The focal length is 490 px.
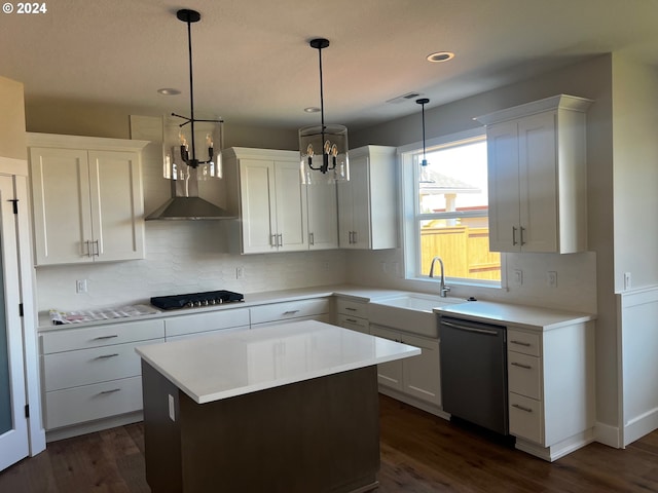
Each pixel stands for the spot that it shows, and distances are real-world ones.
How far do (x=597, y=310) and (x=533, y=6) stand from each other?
202 cm

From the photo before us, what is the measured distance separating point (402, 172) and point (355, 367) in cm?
287

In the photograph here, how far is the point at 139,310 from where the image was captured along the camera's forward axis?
13.3ft

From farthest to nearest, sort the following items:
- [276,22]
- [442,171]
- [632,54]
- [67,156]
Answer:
[442,171], [67,156], [632,54], [276,22]

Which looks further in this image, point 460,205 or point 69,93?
point 460,205

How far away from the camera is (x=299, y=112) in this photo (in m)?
4.43

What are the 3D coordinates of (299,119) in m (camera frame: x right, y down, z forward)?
(-0.28, -1.22, 4.73)

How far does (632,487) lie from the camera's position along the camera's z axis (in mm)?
2754

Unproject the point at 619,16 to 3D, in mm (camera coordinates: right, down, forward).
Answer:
(1506, -1192, 2547)

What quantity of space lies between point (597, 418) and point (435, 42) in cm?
270

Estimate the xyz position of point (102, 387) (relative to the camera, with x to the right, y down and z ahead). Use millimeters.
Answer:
(-1733, 1081, 3754)

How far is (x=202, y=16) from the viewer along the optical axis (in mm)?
2396

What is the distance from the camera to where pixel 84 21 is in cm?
239

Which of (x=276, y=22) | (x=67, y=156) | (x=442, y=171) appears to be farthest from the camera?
(x=442, y=171)

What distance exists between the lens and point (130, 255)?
161 inches

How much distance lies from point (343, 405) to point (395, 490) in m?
0.63

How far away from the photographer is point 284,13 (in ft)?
7.86

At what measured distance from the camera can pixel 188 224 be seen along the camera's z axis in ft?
15.2

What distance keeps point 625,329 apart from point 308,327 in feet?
6.84

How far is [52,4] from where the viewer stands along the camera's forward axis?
2209 mm

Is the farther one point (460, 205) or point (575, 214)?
point (460, 205)

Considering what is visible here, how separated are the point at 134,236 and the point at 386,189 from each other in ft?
7.71
